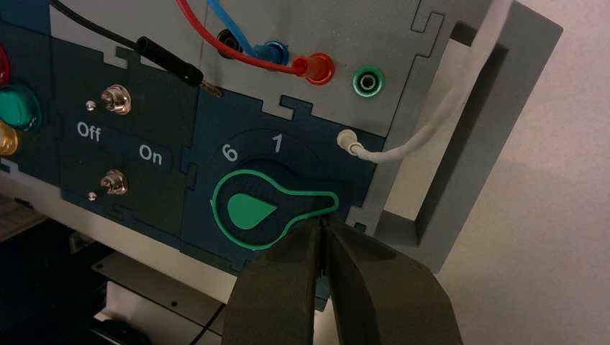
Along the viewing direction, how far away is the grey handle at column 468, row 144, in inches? 5
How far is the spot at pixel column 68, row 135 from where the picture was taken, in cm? 20
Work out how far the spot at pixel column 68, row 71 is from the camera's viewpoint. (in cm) 18
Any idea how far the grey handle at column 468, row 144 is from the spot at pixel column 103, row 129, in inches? 8
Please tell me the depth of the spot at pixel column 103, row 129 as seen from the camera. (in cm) 19
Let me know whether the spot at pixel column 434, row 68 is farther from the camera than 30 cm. no
